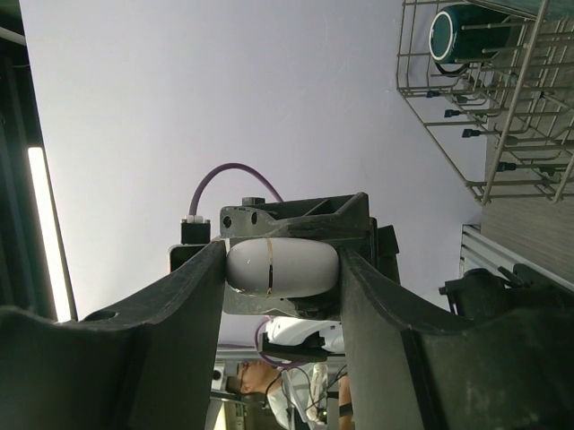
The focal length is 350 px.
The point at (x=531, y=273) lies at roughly 0.519 m from the camera.
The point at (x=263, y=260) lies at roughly 0.124 m from the camera.
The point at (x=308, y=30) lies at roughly 0.696 m from the camera.
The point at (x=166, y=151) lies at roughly 0.769 m from the camera.
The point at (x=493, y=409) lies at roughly 0.040 m from the camera.
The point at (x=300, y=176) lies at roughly 0.762 m from the camera.
